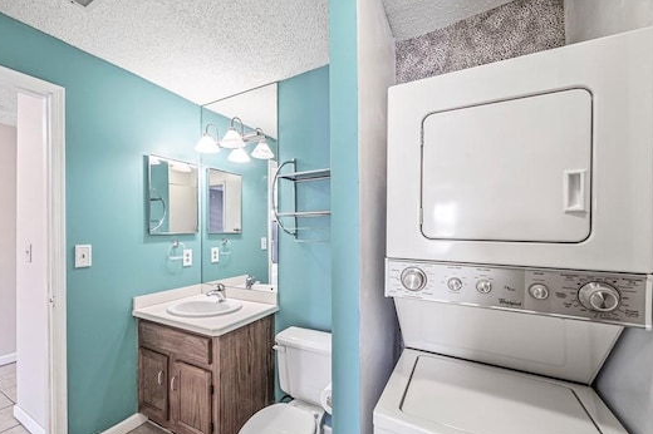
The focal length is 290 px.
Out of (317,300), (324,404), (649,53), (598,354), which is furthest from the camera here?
(317,300)

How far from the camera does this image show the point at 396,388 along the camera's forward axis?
2.84 ft

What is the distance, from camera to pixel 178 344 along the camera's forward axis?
1683 mm

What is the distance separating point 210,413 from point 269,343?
0.55 m

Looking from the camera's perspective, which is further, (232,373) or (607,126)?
(232,373)

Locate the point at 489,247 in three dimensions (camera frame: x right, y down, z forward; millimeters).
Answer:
(438, 89, 822)

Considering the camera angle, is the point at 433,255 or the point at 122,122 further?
the point at 122,122

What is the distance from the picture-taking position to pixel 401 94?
944mm

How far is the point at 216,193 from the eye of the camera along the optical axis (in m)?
2.45

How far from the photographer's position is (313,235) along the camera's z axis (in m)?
1.96

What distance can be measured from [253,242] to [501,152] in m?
1.82

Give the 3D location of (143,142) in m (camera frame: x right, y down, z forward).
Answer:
(-1.35, -0.54, 2.04)

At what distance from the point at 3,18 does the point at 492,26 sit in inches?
94.8

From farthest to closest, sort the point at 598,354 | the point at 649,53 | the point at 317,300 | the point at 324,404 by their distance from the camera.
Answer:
the point at 317,300
the point at 324,404
the point at 598,354
the point at 649,53

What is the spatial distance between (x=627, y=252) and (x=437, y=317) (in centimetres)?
52

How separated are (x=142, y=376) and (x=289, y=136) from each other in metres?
2.01

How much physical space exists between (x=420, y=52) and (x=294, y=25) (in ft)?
2.20

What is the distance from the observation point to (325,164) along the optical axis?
196cm

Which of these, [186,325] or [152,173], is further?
[152,173]

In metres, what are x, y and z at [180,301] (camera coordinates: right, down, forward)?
(-1.15, 0.67, 2.12)

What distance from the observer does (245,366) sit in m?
1.74

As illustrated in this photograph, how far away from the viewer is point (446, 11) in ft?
4.75

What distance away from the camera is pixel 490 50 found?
147 cm
